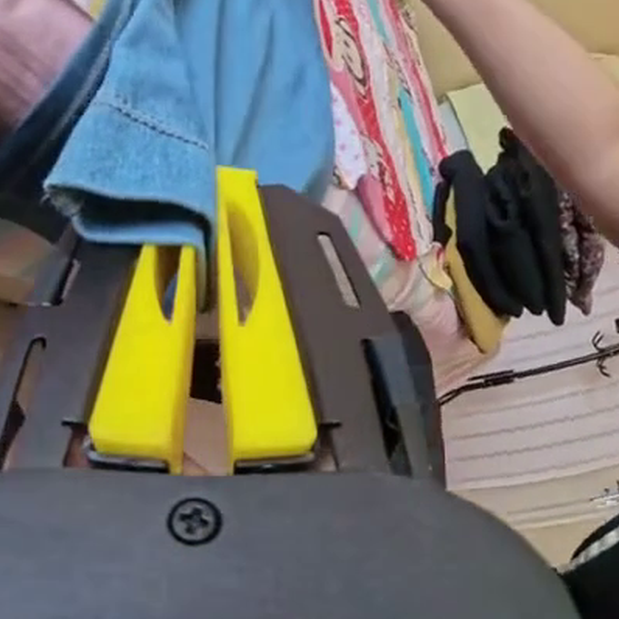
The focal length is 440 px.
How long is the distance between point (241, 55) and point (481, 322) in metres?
0.921

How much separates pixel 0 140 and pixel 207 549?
306 mm

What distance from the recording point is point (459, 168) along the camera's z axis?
123.7 cm

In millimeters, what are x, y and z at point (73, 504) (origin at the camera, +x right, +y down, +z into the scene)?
(-29, 28, 52)

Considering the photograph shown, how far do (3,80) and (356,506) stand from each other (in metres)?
0.295

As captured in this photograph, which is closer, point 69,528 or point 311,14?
point 69,528

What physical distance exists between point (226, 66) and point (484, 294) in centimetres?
91.8

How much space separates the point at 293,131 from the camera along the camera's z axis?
0.430 m

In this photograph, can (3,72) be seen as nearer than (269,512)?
No

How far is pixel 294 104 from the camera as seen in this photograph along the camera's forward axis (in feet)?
1.477

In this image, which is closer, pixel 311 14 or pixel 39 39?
pixel 39 39

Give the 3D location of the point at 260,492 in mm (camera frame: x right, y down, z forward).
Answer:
(-6, 25, 59)

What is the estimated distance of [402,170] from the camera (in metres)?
0.913

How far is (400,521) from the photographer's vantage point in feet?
0.196

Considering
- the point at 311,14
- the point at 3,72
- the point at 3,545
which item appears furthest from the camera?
the point at 311,14

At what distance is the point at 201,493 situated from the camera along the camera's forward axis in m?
0.058

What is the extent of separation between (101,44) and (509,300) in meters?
1.070

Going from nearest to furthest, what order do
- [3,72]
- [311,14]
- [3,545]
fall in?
[3,545], [3,72], [311,14]

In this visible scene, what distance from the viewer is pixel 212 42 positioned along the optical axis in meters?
0.327

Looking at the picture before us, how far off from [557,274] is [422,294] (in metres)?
0.422

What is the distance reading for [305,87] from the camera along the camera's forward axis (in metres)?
0.481

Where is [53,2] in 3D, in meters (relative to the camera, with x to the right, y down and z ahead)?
(-0.161, -0.190, 0.197)

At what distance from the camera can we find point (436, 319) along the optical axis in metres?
0.986
